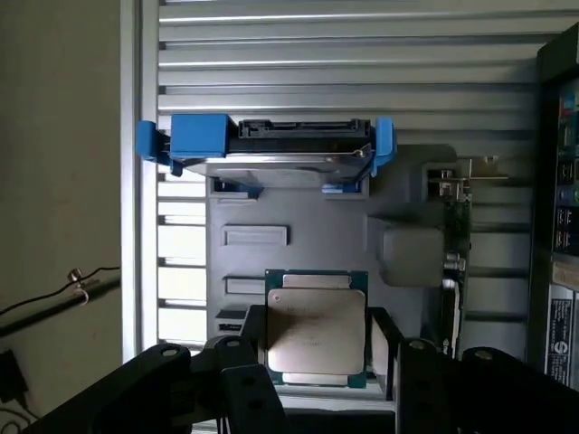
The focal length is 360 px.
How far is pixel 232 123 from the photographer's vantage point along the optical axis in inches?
6.66

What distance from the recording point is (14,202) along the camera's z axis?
130.5cm

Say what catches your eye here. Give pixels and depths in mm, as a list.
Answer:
- hard drive (289, 144): 163 mm
- cpu (316, 331): 140 mm

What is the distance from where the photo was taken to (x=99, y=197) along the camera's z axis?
1.258m

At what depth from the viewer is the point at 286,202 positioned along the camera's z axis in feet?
1.032

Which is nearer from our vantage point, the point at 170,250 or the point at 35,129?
the point at 170,250

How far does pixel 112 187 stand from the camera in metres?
1.249

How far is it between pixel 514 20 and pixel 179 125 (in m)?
0.299

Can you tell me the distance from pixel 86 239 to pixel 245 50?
3.933 feet

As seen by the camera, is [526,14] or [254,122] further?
[526,14]

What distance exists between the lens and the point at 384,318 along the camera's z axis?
133 mm

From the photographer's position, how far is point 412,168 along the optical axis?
11.80 inches

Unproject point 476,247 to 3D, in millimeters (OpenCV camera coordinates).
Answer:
(163, 23, 309)

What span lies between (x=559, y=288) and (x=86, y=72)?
4.787 feet

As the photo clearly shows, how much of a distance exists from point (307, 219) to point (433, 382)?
235 mm

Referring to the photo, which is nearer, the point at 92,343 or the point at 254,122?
the point at 254,122

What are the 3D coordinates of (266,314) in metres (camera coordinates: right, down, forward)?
(-0.009, 0.037, 0.143)

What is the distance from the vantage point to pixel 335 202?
310 mm
